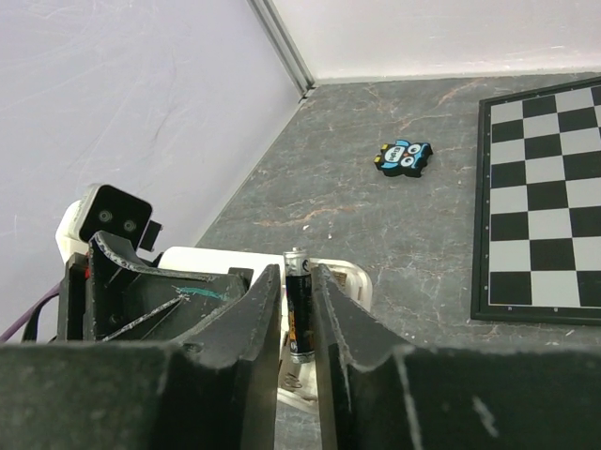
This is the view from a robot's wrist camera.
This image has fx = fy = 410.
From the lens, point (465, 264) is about 0.433 metres away.
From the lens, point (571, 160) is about 0.425 metres away.
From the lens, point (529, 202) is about 0.418 metres away.
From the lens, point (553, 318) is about 0.344 metres away.
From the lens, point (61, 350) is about 0.035 metres away.
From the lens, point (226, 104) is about 0.757 metres away.
